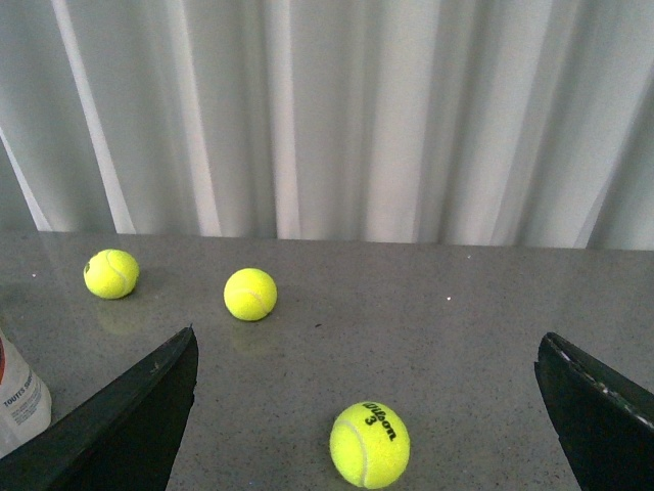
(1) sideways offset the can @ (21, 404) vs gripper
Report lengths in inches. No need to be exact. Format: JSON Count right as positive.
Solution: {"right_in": -11}
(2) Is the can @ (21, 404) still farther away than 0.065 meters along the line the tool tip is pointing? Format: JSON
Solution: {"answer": true}
